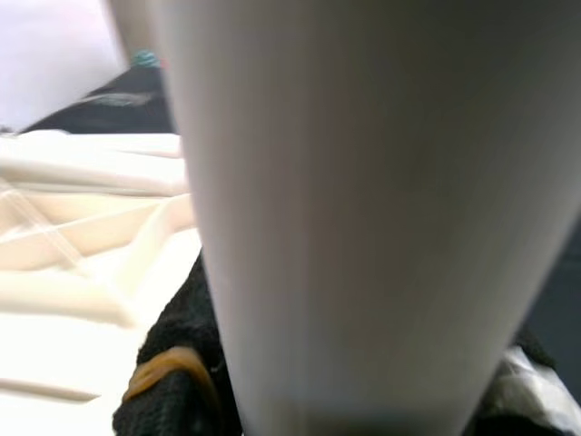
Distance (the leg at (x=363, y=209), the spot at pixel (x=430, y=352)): 2.9 cm
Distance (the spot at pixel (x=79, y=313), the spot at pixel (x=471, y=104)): 24.2 cm
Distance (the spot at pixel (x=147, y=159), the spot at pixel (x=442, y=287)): 30.9 cm
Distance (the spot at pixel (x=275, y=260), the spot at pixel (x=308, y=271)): 0.5 cm
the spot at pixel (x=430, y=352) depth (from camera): 6.0 cm
